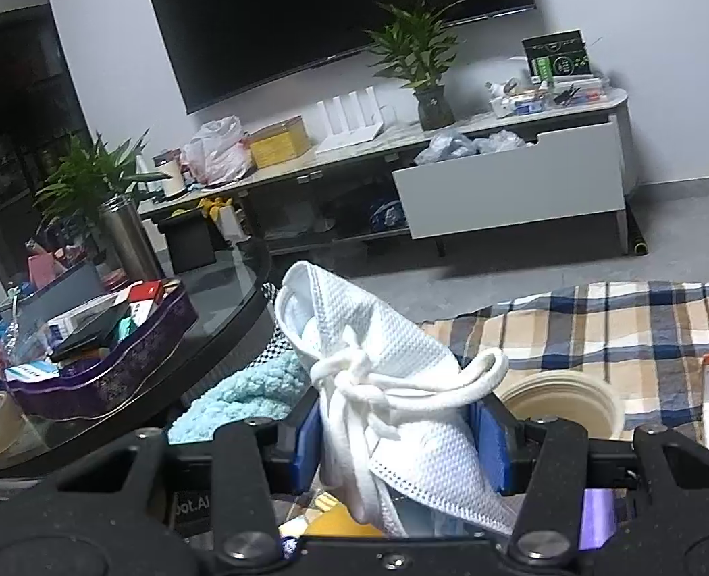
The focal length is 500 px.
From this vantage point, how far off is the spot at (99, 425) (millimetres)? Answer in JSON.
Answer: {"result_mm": 517}
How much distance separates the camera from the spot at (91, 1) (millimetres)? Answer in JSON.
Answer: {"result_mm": 1863}
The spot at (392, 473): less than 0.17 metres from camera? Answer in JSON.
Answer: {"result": true}
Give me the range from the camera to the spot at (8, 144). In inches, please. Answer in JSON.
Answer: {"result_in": 108.6}
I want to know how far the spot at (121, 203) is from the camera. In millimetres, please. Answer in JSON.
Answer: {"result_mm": 822}
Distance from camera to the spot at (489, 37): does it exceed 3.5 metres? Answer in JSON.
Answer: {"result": false}
